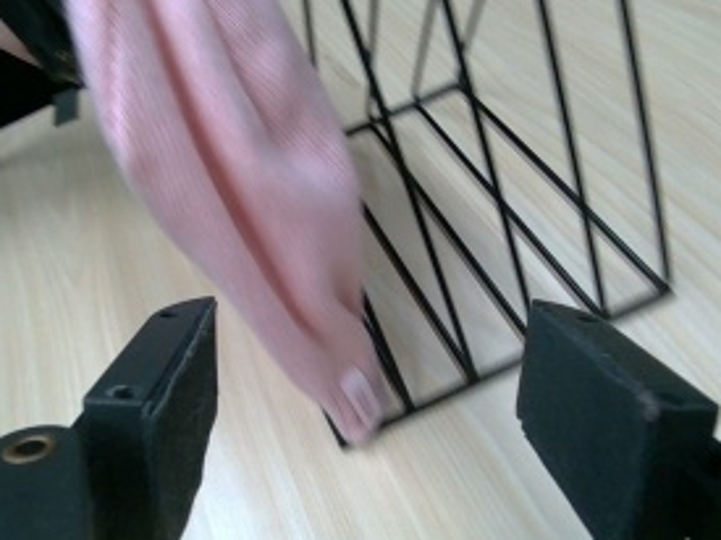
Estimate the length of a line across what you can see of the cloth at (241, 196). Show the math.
Actual size ≈ 6.0 cm
Endpoints: (170, 232), (345, 144)
Size in the image = √((345 - 170)² + (232 - 144)²) = 196 px
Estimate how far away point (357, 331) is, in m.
0.21
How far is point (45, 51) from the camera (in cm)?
28.0
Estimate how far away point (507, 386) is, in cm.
24.5
